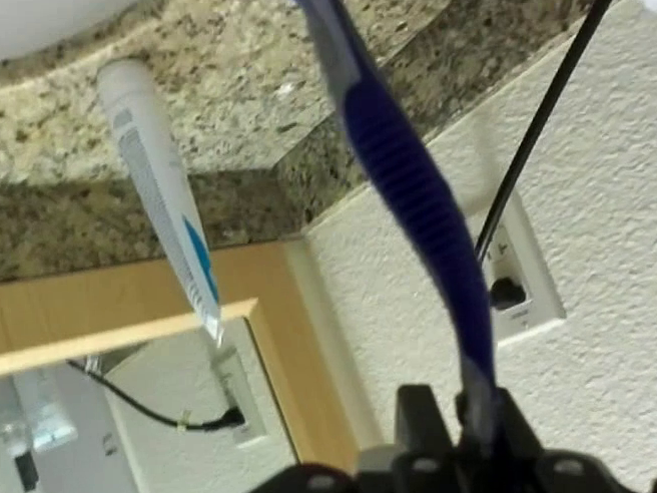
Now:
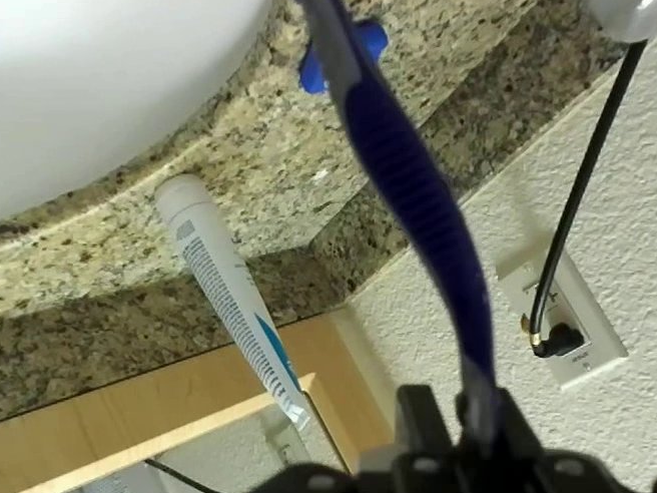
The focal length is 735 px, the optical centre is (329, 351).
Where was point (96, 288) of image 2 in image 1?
[35, 175]
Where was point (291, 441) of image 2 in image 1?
[234, 370]
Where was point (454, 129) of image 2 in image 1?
[428, 61]
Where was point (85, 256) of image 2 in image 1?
[21, 135]
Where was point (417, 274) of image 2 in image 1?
[378, 215]
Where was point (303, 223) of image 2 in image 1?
[266, 143]
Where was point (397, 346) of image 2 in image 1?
[346, 284]
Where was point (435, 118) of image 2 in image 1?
[411, 47]
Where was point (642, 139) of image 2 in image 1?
[612, 93]
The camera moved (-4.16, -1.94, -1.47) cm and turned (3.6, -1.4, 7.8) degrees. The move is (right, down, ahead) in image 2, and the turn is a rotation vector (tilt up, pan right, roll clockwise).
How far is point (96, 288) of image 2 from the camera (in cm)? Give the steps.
Match in image 1: (35, 175)
Lens distortion: small
Corrected for the turn = (35, 175) rotated by (-3.6, 1.4, -7.8) degrees = (41, 264)
Shift in x = 41 - 96 = -55 px
Pixels from centre = 41 - 329 = -288 px
Depth = (focal length × move right - pixels from centre × move ahead) / shift = (735 × (-4.16) - (-288) × (-1.47)) / (-55) = (-3057.6 - 423.36) / (-55) = -3480.96 / (-55) = 63.3 cm
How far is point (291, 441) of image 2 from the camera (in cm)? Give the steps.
Match in image 1: (234, 370)
Lens distortion: small
Corrected for the turn = (234, 370) rotated by (-3.6, 1.4, -7.8) degrees = (258, 428)
Shift in x = 258 - 291 = -33 px
Pixels from centre = 258 - 329 = -71 px
Depth = (focal length × move right - pixels from centre × move ahead) / shift = (735 × (-4.16) - (-71) × (-1.47)) / (-33) = (-3057.6 - 104.37) / (-33) = -3161.97 / (-33) = 95.8 cm
